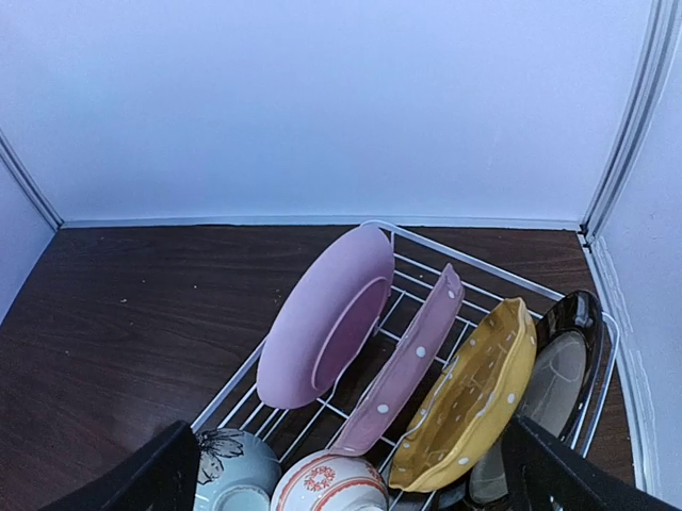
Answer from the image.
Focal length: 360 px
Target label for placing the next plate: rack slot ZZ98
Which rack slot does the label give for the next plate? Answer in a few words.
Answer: Rack slot ZZ98
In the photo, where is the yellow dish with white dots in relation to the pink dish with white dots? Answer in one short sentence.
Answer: The yellow dotted dish is to the right of the pink dotted dish.
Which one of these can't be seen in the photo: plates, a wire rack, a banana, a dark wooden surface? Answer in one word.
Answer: Banana
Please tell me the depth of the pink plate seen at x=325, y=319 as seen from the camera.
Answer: I'd say 262 millimetres.
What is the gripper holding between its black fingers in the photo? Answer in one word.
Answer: Nothing
